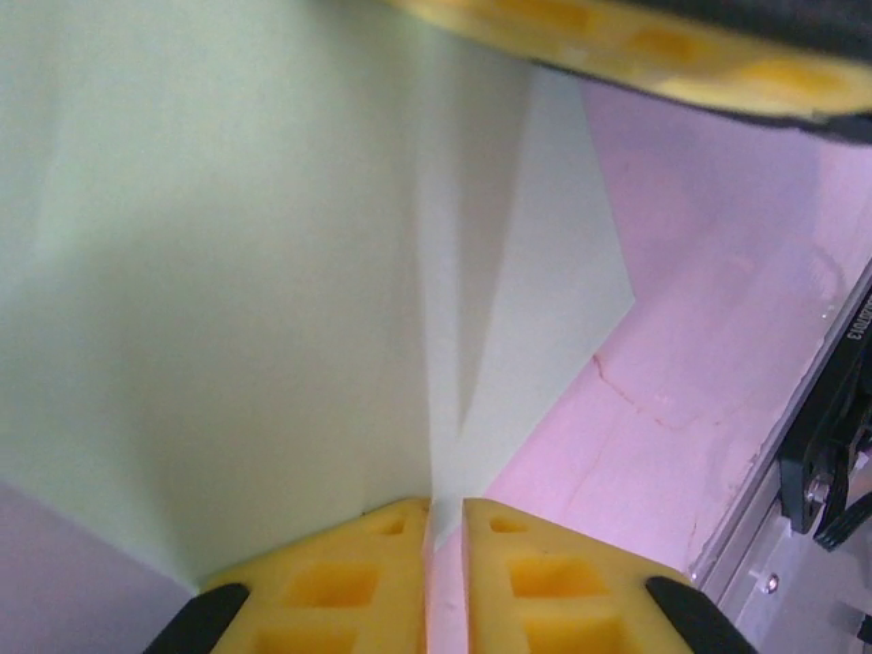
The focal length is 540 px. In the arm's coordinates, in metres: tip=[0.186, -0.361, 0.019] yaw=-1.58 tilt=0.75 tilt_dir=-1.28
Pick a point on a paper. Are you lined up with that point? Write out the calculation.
Paper: at (273, 273)
Going straight down, the gripper lands at: (433, 517)
Error right in the picture ≈ -0.027 m
Error up in the picture ≈ 0.047 m
Picture right, in the arm's axes = (cos(yaw), sin(yaw)) = (cos(-1.58), sin(-1.58)) = (-0.009, -1.000)
Picture up, in the arm's axes = (-sin(yaw), cos(yaw)) = (1.000, -0.009)
Move = error right · picture right + error up · picture up = -0.027 · (-0.009, -1.000) + 0.047 · (1.000, -0.009) = (0.047, 0.027) m
Target = tip + move = (0.186, -0.361) + (0.047, 0.027) = (0.233, -0.334) m
Length of the move = √(0.047² + 0.027²) = 0.054 m
Lined up (within 0.02 m)? 0.054 ≥ 0.02, so no
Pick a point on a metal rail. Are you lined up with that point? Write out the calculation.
Metal rail: at (748, 542)
Going straight down, the gripper lands at: (433, 517)
Error right in the picture ≈ 0.186 m
Error up in the picture ≈ -0.098 m
Picture right, in the arm's axes = (cos(yaw), sin(yaw)) = (cos(-1.58), sin(-1.58)) = (-0.009, -1.000)
Picture up, in the arm's axes = (-sin(yaw), cos(yaw)) = (1.000, -0.009)
Move = error right · picture right + error up · picture up = 0.186 · (-0.009, -1.000) + (-0.098) · (1.000, -0.009) = (-0.100, -0.185) m
Target = tip + move = (0.186, -0.361) + (-0.100, -0.185) = (0.086, -0.546) m
Length of the move = √((-0.100)² + (-0.185)²) = 0.210 m
Lined up (within 0.02 m)? 0.210 ≥ 0.02, so no
